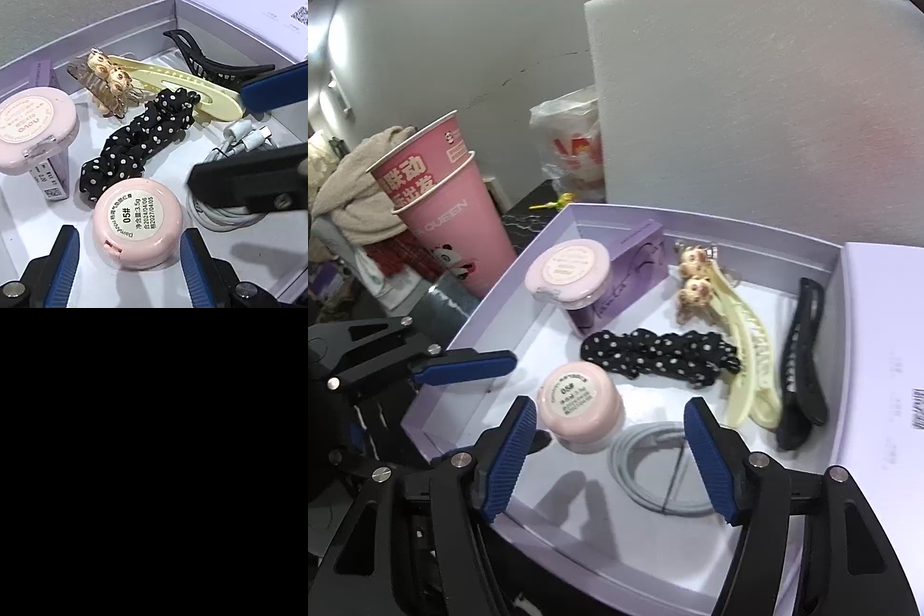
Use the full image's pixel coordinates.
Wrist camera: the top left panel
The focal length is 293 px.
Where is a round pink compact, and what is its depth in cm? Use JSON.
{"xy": [138, 225], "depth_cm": 14.7}
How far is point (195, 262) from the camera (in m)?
0.094
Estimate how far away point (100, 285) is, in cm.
15.2
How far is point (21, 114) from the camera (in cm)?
14.8
